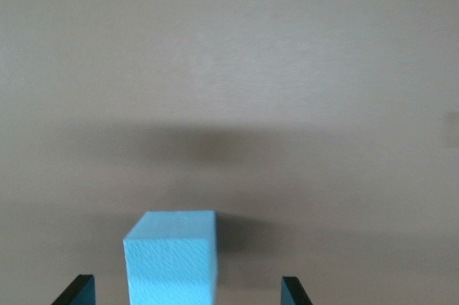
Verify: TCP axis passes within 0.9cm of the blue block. No.
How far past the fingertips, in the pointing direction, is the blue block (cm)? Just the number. 5.8
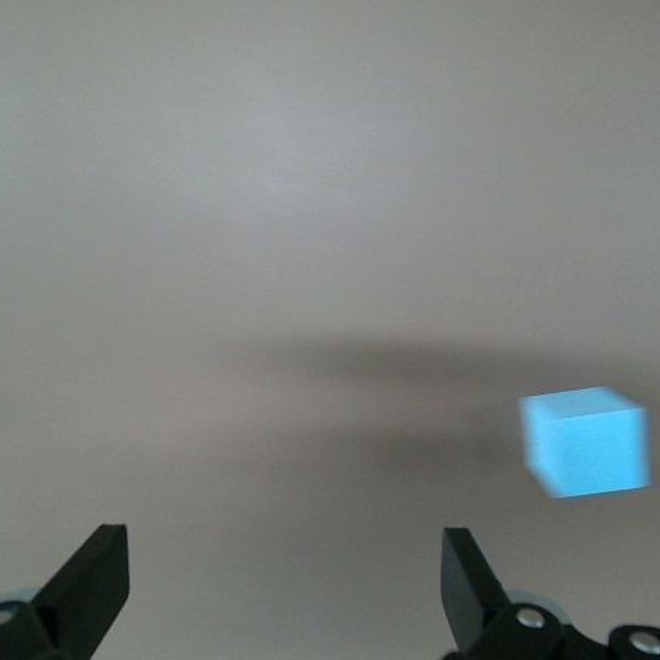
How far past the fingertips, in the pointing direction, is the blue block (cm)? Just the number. 20.9
